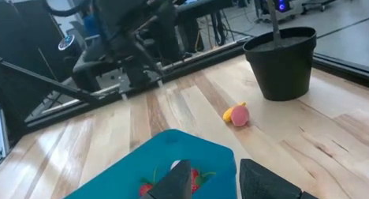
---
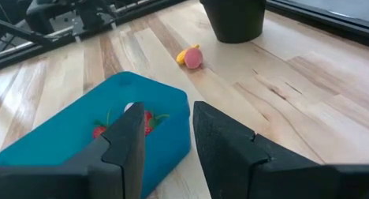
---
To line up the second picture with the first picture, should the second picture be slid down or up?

down

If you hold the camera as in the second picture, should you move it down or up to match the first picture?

up

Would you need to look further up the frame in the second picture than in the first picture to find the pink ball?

yes

